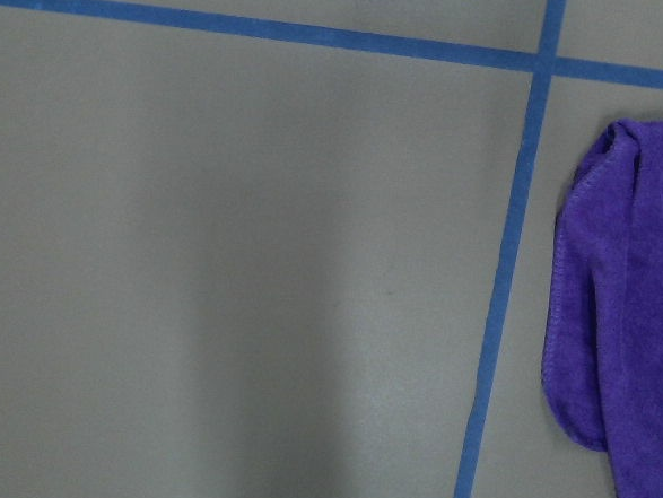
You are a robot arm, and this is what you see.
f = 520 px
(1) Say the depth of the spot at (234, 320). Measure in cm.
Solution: roughly 31.6 centimeters
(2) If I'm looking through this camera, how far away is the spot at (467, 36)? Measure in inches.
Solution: roughly 11.1 inches
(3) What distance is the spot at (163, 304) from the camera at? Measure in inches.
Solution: roughly 12.5 inches
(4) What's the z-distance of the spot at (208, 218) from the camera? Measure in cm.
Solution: roughly 30.9 centimeters
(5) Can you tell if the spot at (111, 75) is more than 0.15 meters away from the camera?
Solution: yes
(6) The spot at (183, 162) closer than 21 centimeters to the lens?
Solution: no
